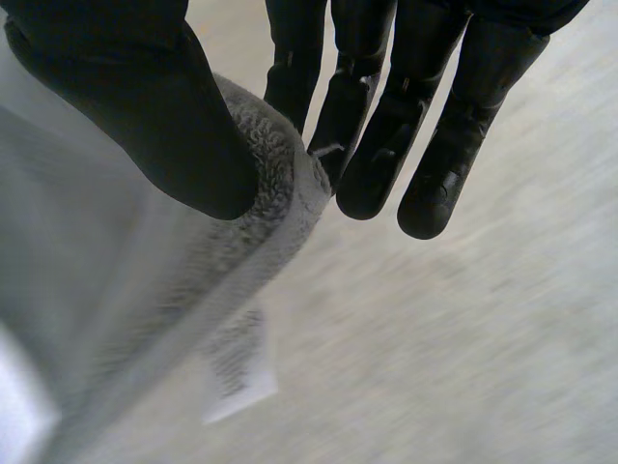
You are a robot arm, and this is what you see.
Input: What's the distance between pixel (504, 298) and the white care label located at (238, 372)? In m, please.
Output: approximately 0.389 m
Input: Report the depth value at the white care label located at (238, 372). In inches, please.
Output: approximately 20.7 in
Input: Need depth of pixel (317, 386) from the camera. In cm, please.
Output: approximately 51.2 cm
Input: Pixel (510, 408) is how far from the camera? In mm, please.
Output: approximately 487 mm
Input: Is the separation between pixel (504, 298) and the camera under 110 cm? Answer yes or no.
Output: yes
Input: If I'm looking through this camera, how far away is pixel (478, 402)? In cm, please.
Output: approximately 49.2 cm
